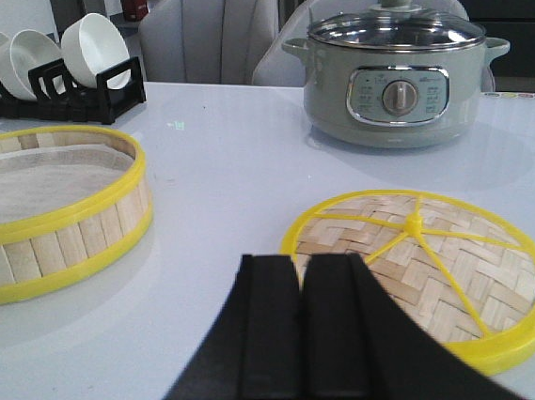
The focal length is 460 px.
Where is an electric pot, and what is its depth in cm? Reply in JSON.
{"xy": [394, 70], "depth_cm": 54.1}
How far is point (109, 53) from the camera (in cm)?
76.7
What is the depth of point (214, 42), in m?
1.654
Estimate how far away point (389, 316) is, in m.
0.088
